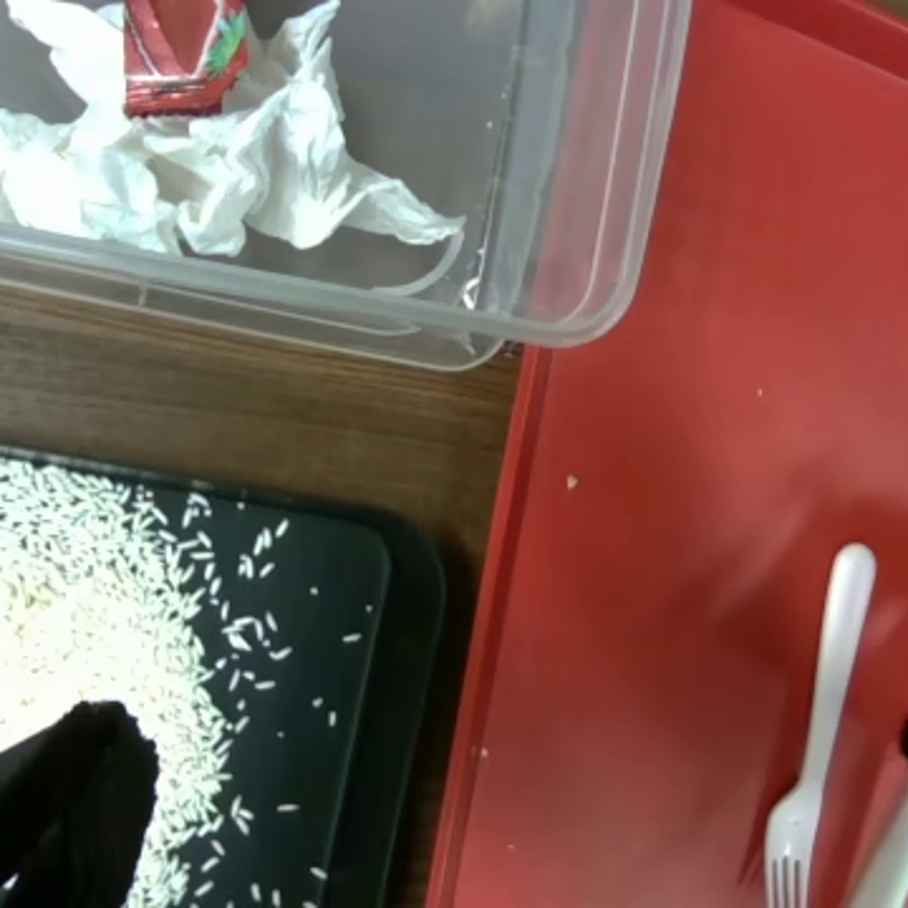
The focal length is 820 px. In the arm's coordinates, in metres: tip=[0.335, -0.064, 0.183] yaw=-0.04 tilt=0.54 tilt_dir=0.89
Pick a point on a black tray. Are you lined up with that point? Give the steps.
Black tray: at (359, 556)
Spot straight below the gripper: (349, 538)
Gap right in the image ≈ 0.004 m
Gap up in the image ≈ -0.006 m
Image right, in the arm's axes = (cos(yaw), sin(yaw)) = (cos(-0.04), sin(-0.04)) = (0.999, -0.040)
Image up, in the arm's axes = (-sin(yaw), cos(yaw)) = (0.040, 0.999)
Move = gap right · image right + gap up · image up = 0.004 · (0.999, -0.040) + (-0.006) · (0.040, 0.999) = (0.004, -0.006) m
Target = tip + move = (0.335, -0.064) + (0.004, -0.006) = (0.339, -0.070) m
Length of the move = √(0.004² + (-0.006)²) = 0.007 m
Lined up (within 0.02 m)? 0.007 < 0.02, so yes
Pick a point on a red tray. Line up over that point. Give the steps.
Red tray: at (853, 382)
Spot straight below the gripper: (349, 538)
Gap right in the image ≈ 0.209 m
Gap up in the image ≈ 0.060 m
Image right, in the arm's axes = (cos(yaw), sin(yaw)) = (cos(-0.04), sin(-0.04)) = (0.999, -0.040)
Image up, in the arm's axes = (-sin(yaw), cos(yaw)) = (0.040, 0.999)
Move = gap right · image right + gap up · image up = 0.209 · (0.999, -0.040) + 0.060 · (0.040, 0.999) = (0.211, 0.052) m
Target = tip + move = (0.335, -0.064) + (0.211, 0.052) = (0.546, -0.012) m
Length of the move = √(0.211² + 0.052²) = 0.217 m
Lined up to begin with (within 0.02 m)? 0.217 ≥ 0.02, so no
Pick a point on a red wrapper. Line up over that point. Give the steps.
Red wrapper: at (192, 87)
Spot straight below the gripper: (349, 538)
Gap right in the image ≈ -0.045 m
Gap up in the image ≈ 0.121 m
Image right, in the arm's axes = (cos(yaw), sin(yaw)) = (cos(-0.04), sin(-0.04)) = (0.999, -0.040)
Image up, in the arm's axes = (-sin(yaw), cos(yaw)) = (0.040, 0.999)
Move = gap right · image right + gap up · image up = -0.045 · (0.999, -0.040) + 0.121 · (0.040, 0.999) = (-0.040, 0.123) m
Target = tip + move = (0.335, -0.064) + (-0.040, 0.123) = (0.295, 0.059) m
Length of the move = √((-0.040)² + 0.123²) = 0.129 m
Lined up to begin with (within 0.02 m)? 0.129 ≥ 0.02, so no
